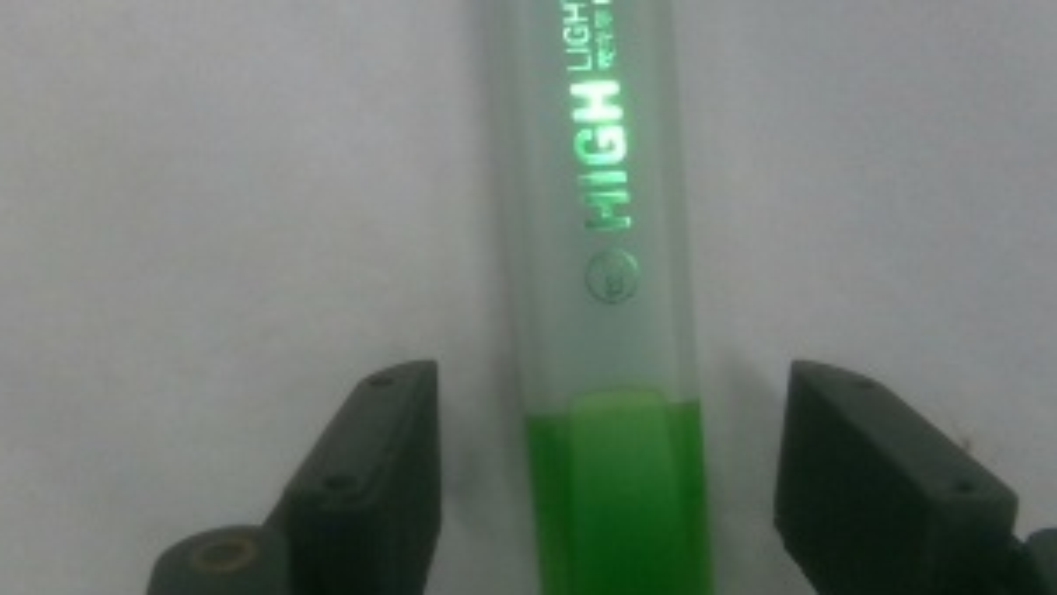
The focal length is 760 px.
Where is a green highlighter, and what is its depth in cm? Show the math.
Position in the image: (582, 5)
Edges: (516, 323), (691, 308)
Size in pixels = √((691 − 516)² + (323 − 308)²) = 176 px
True size ≈ 2.5 cm
Distance from the camera = focal length × true size ÷ size in pixels = 760 × 2.5 ÷ 176 = 10.8 cm
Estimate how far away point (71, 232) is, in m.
0.111
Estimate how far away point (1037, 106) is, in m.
0.112
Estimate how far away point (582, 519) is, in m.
0.097
